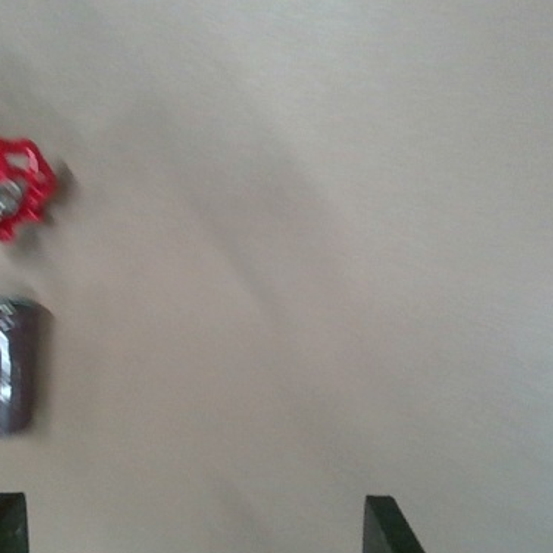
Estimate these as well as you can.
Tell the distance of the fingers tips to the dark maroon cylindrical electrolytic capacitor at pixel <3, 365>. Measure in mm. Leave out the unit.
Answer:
139
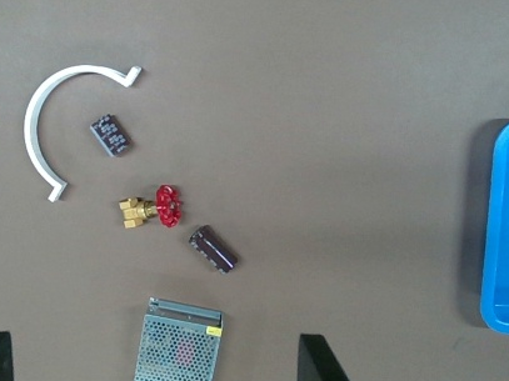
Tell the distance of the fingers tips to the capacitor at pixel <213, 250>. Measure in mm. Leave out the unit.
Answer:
445
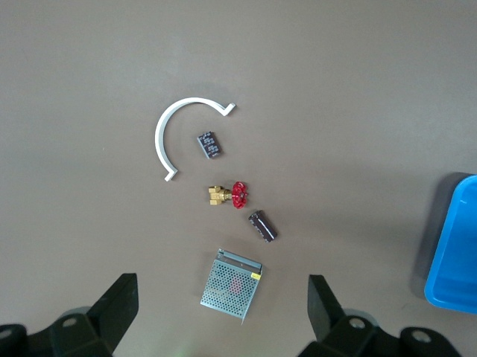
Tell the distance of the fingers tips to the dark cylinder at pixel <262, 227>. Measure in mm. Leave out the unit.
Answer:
412
